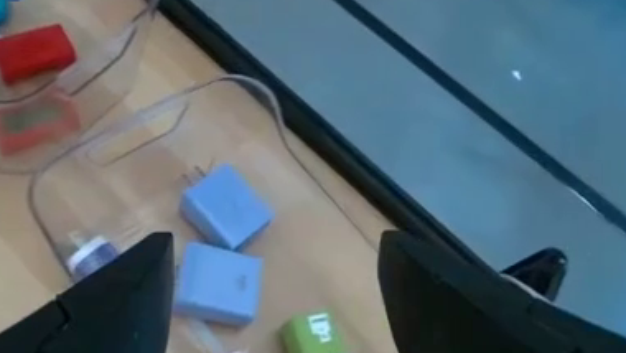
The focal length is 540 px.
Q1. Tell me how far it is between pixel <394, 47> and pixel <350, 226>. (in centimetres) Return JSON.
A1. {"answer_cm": 160.2}

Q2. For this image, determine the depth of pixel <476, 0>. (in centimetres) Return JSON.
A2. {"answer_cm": 228.3}

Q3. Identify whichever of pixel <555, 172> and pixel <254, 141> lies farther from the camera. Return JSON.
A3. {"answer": "pixel <555, 172>"}

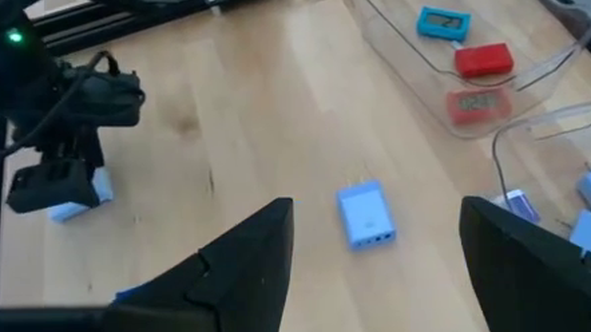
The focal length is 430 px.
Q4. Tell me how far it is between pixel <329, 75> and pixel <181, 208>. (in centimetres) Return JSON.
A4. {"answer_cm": 23.6}

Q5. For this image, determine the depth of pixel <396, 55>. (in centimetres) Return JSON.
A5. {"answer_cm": 53.9}

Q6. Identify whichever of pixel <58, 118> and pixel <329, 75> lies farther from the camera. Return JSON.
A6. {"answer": "pixel <329, 75>"}

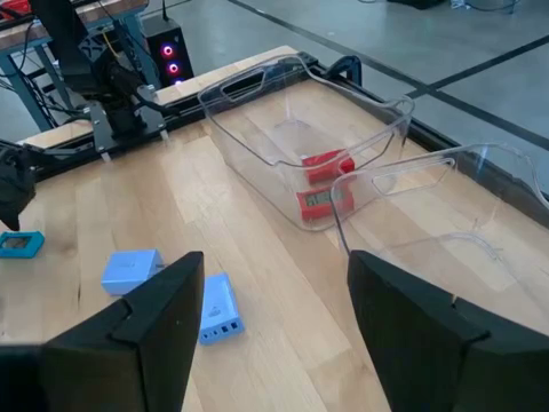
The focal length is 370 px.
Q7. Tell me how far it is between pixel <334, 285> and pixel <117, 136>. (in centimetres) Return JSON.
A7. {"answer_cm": 45.6}

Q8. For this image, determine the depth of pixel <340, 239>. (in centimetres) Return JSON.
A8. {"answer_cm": 43.0}

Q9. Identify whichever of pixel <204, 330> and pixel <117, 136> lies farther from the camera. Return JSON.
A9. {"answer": "pixel <117, 136>"}

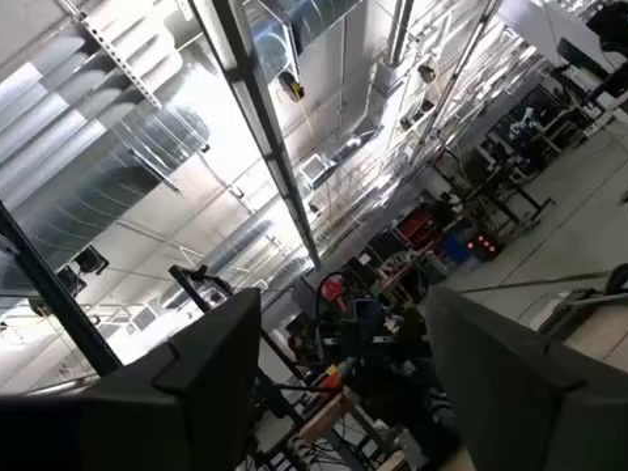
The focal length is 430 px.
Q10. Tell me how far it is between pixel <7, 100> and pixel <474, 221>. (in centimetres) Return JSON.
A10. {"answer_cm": 551.6}

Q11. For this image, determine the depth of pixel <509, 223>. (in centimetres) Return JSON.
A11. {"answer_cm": 613.9}

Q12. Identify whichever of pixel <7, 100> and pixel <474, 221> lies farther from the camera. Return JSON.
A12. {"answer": "pixel <474, 221>"}

